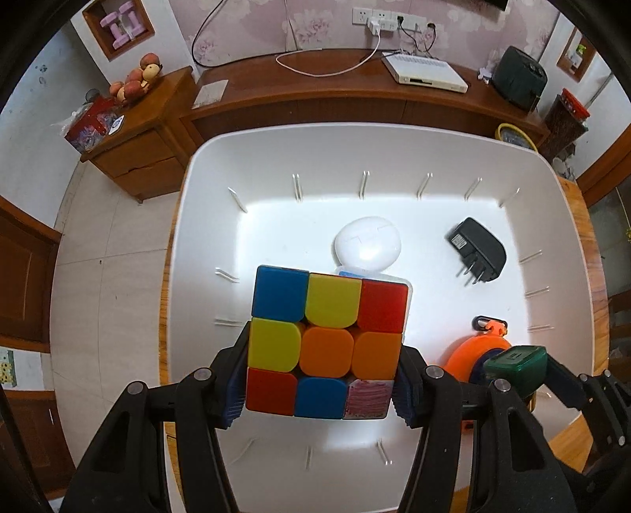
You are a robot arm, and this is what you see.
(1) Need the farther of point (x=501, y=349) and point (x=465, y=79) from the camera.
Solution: Between point (x=501, y=349) and point (x=465, y=79), the more distant from the lens is point (x=465, y=79).
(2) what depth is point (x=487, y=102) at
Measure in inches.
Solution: Point (x=487, y=102) lies at roughly 26.4 inches from the camera.
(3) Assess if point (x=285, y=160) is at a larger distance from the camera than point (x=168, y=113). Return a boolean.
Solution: False
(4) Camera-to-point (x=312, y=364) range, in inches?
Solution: Seen from the camera, point (x=312, y=364) lies at a depth of 3.0 inches.
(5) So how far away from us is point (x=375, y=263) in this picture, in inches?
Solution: Relative to the camera, point (x=375, y=263) sits at a depth of 7.2 inches.
